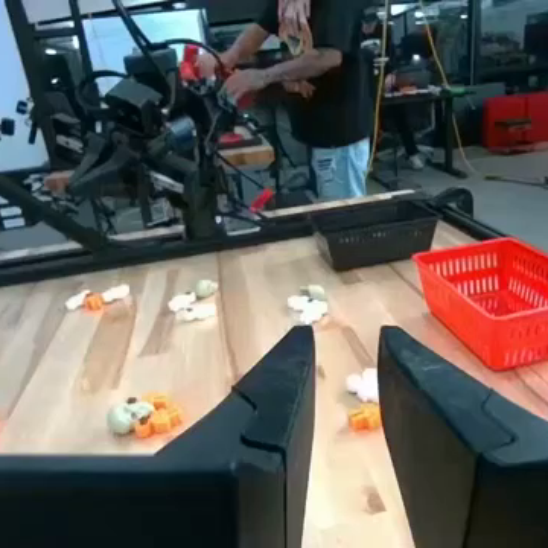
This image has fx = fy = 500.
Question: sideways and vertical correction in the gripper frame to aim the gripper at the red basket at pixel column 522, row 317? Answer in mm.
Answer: Right: 147 millimetres, down: 103 millimetres.

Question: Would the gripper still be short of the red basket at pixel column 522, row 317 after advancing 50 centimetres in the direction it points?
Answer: Nope.

